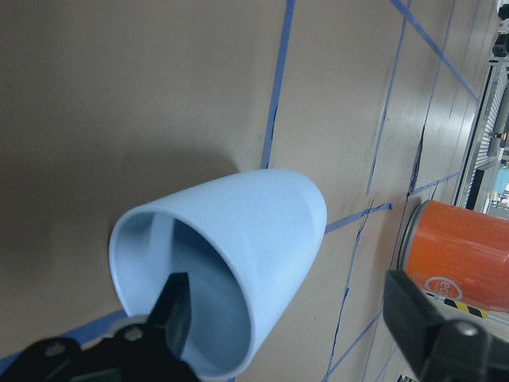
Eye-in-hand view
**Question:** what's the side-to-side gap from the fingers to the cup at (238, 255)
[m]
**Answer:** 0.019 left

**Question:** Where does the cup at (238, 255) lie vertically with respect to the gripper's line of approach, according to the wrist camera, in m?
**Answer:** 0.019 up

